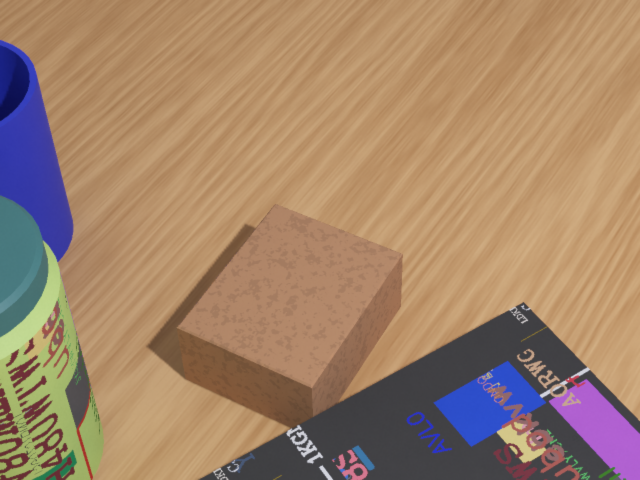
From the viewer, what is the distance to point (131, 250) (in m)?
0.624

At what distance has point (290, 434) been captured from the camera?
520 millimetres

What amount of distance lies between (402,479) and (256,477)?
5.8cm

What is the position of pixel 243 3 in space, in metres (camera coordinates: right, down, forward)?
(-0.045, -0.141, 0.753)

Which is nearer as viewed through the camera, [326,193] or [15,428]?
[15,428]

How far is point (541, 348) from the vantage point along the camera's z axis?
547 millimetres

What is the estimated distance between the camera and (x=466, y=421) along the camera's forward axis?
1.714 ft

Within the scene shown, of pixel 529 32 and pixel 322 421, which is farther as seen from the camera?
pixel 529 32

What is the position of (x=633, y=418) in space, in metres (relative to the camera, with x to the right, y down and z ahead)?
(0.129, 0.073, 0.522)

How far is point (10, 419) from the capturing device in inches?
18.29

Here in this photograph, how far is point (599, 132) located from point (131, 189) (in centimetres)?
24.8

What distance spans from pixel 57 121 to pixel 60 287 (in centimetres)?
24.3

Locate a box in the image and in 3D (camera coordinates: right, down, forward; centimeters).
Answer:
(291, 317), at (-1.2, 3.3, 54.3)

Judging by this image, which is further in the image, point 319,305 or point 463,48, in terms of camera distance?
point 463,48

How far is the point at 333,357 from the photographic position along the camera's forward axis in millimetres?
531

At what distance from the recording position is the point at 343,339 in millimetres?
535

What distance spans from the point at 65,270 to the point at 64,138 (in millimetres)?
94

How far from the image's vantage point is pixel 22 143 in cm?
55.8
